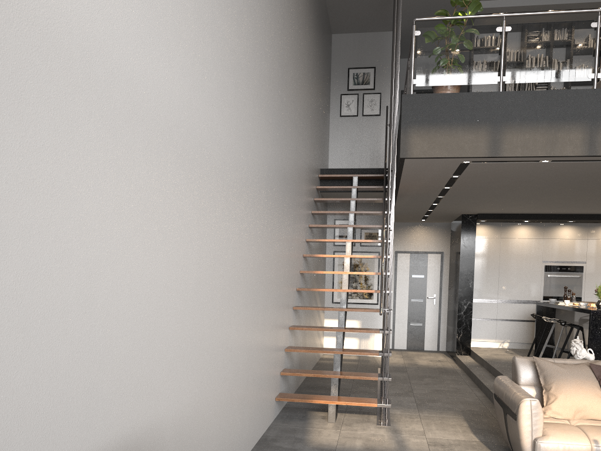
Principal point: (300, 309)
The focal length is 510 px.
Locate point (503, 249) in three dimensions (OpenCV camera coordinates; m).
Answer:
(3.71, -1.09, 9.37)

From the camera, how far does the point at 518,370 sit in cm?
448

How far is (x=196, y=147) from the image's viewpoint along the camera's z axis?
9.33 ft

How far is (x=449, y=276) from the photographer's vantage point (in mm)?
10538

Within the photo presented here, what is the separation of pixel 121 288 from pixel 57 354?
1.54 feet

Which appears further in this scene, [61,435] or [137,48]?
[137,48]

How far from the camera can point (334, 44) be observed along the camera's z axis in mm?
9498

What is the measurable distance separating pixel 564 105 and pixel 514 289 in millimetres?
5120

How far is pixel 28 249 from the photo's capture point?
1.52m

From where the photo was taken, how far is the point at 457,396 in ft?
21.5

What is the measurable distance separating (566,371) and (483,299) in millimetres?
5434

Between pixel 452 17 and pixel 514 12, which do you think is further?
pixel 514 12

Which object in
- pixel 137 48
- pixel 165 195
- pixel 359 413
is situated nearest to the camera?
pixel 137 48

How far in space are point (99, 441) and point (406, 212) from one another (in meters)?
7.95

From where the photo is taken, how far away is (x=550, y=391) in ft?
13.7

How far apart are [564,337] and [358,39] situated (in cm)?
636

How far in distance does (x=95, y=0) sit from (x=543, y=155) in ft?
13.8

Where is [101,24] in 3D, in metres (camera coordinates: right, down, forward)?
(-0.72, -1.03, 1.87)

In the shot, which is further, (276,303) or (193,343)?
(276,303)

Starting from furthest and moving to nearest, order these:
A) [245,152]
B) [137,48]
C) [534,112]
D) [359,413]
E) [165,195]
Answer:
[359,413] → [534,112] → [245,152] → [165,195] → [137,48]

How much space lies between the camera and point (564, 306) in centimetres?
719

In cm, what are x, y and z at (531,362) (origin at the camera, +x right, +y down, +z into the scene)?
(202, 46, 449)

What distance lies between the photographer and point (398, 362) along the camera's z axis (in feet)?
29.8
